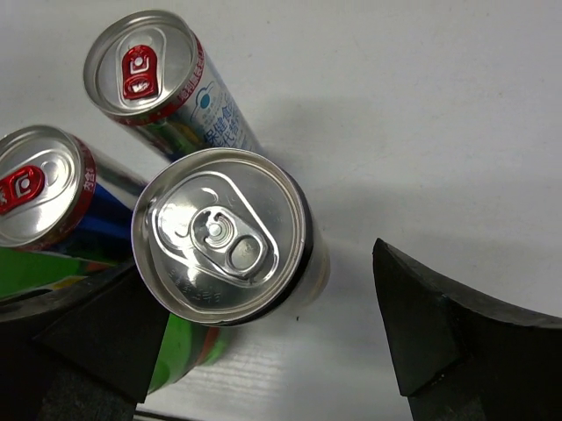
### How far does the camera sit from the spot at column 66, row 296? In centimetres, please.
Somewhere near 8.7 centimetres.

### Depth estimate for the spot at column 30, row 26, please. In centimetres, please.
Maybe 35.2 centimetres.

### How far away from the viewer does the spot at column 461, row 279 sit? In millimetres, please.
It's 223 millimetres away.

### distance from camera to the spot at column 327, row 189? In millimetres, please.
About 254 millimetres from the camera.

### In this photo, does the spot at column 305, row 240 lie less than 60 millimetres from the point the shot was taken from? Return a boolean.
false

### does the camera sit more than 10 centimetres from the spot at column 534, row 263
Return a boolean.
true

